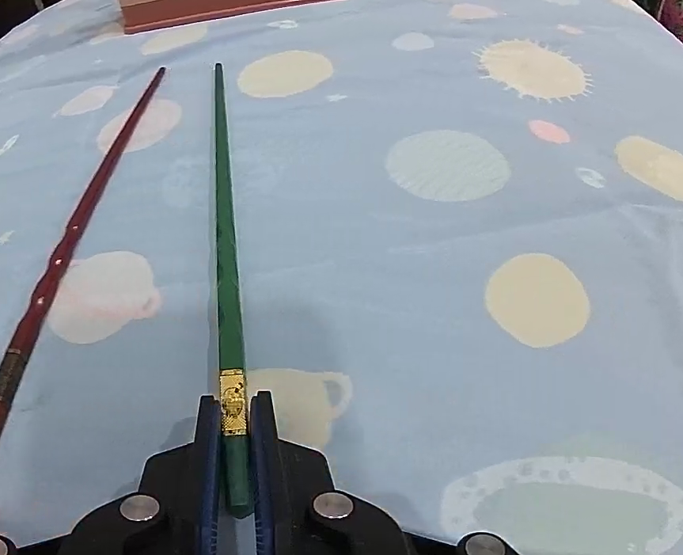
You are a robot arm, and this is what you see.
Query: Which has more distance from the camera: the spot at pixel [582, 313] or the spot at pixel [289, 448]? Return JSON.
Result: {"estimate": "spot at pixel [582, 313]"}
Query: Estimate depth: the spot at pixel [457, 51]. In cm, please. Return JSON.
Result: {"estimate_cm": 25.5}
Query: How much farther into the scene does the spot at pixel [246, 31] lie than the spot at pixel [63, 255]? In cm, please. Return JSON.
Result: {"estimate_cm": 12.6}
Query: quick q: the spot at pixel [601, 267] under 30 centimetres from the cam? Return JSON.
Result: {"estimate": true}
